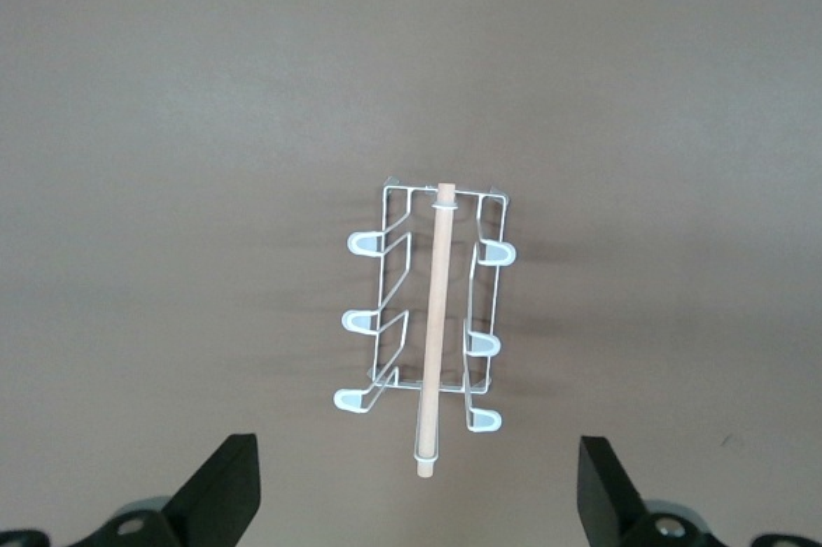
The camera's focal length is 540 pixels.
Robot self-check: advance 0.2 m in gripper direction; still short of the wooden rod?
Answer: Yes
